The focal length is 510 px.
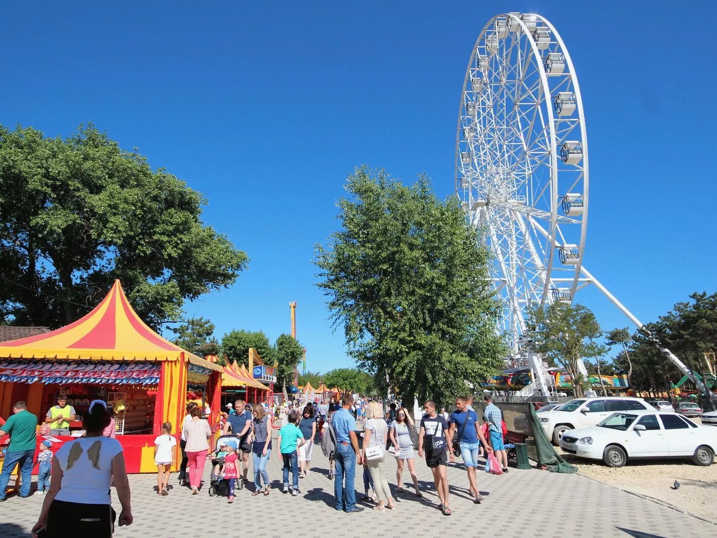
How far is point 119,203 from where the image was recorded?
2199 centimetres

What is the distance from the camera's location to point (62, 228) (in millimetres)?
21434

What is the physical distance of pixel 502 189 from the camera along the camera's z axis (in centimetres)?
2993

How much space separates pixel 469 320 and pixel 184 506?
12174 mm

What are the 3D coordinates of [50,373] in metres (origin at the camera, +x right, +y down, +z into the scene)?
(-6.54, 2.22, 10.96)

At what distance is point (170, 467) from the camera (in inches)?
360

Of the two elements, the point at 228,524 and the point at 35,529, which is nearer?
the point at 35,529

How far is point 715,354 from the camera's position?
3849 centimetres

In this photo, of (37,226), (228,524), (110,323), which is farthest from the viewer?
(37,226)

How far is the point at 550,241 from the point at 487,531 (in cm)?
2219

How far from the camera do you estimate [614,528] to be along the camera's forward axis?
6406mm

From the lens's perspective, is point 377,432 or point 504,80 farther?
point 504,80

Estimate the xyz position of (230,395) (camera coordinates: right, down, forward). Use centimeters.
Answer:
(-976, 963, 3895)

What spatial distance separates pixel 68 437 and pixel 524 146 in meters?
24.8

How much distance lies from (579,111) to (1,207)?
2656cm

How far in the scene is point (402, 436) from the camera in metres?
8.47

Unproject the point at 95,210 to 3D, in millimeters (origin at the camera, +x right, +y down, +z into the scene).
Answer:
(-10922, -2433, 21461)

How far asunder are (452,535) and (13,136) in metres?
24.8

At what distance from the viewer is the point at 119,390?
15.2 m

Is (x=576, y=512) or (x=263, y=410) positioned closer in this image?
(x=576, y=512)

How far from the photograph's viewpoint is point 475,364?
17464 mm

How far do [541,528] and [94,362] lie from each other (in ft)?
31.7

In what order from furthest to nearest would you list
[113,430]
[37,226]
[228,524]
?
[37,226] > [113,430] > [228,524]
